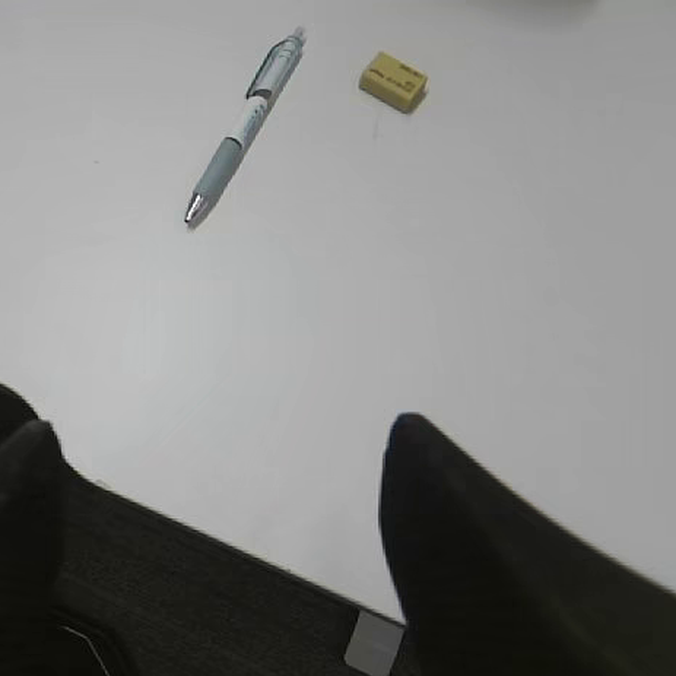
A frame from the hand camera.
- In the real world, how wide is the yellow eraser at (389, 79)? (in inches) No need to be exact. Leave out the unit.
= 1
